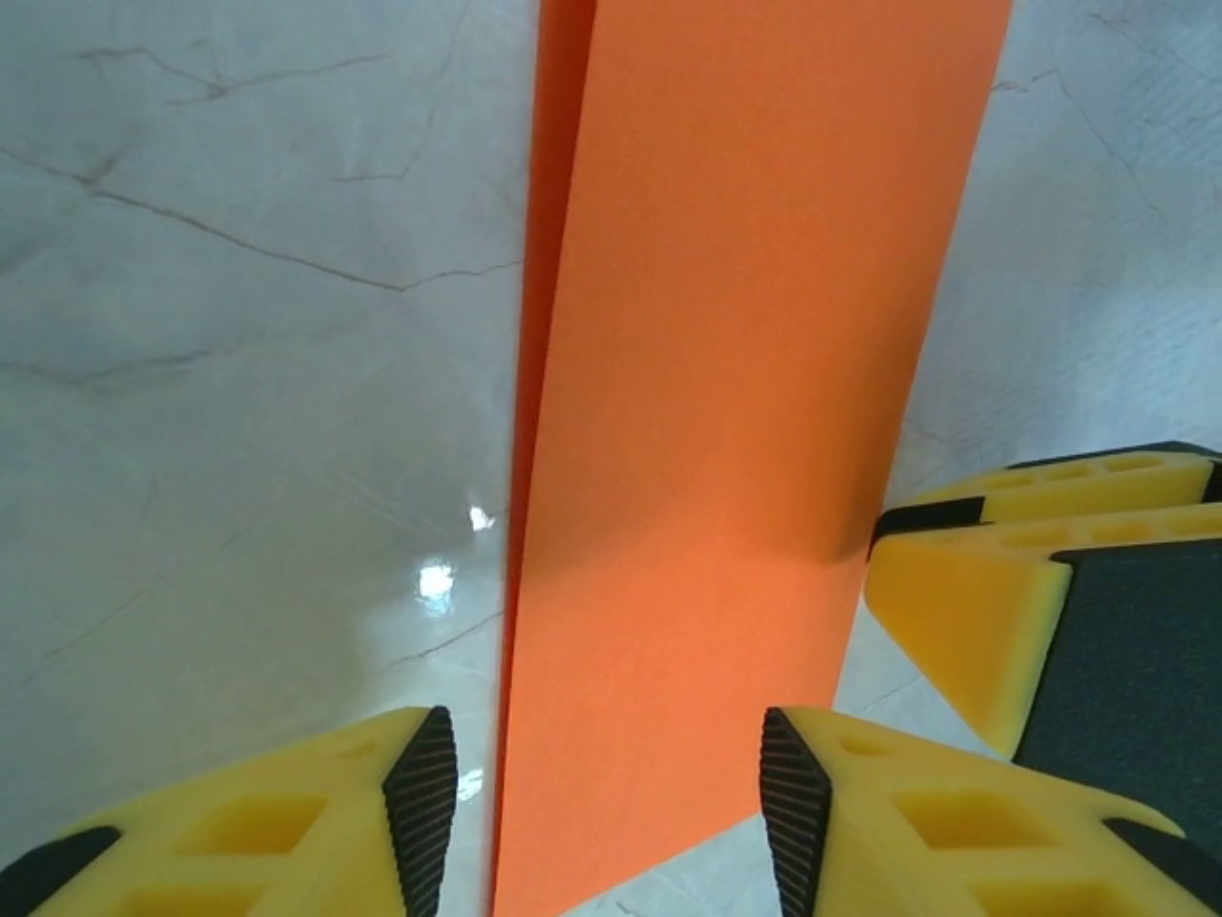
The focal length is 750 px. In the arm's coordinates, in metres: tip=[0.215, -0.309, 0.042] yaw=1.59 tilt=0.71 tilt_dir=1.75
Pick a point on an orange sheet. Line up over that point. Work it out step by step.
Orange sheet: at (770, 163)
Going straight down, the gripper lands at: (494, 654)
Offset right in the picture ≈ 0.051 m
Offset up in the picture ≈ 0.068 m
Picture right, in the arm's axes = (cos(yaw), sin(yaw)) = (cos(1.59), sin(1.59)) = (-0.019, 1.000)
Picture up, in the arm's axes = (-sin(yaw), cos(yaw)) = (-1.000, -0.019)
Move = offset right × picture right + offset up × picture up = 0.051 × (-0.019, 1.000) + 0.068 × (-1.000, -0.019) = (-0.069, 0.050) m
Goal = tip + move = (0.215, -0.309) + (-0.069, 0.050) = (0.146, -0.259) m
Length of the move = √((-0.069)² + 0.050²) = 0.085 m
Lined up before the move (within 0.02 m)? 0.085 ≥ 0.02, so no
